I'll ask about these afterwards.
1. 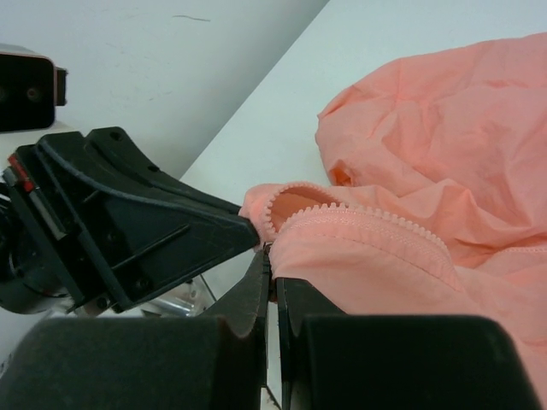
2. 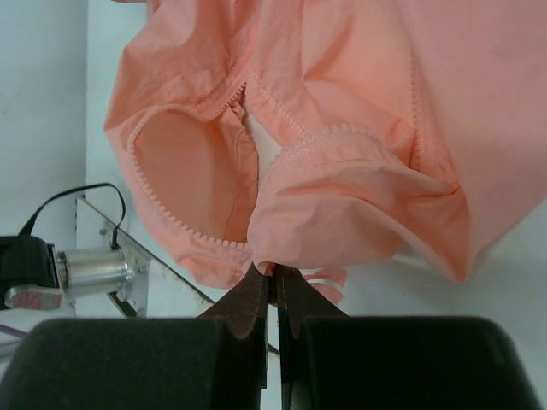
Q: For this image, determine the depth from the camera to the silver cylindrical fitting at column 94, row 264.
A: around 446 mm
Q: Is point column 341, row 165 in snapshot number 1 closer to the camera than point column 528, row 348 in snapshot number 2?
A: no
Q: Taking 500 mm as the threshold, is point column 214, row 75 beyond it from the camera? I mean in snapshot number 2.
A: no
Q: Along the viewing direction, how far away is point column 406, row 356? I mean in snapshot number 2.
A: around 31 mm
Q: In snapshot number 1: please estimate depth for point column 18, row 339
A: around 791 mm
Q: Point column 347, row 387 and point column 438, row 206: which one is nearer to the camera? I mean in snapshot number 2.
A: point column 347, row 387
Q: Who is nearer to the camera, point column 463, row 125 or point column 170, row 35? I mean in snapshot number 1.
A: point column 463, row 125
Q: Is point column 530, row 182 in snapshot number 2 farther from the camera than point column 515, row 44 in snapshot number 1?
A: no
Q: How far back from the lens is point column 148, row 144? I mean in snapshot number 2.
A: around 208 mm
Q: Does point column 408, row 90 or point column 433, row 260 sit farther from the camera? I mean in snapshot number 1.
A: point column 408, row 90
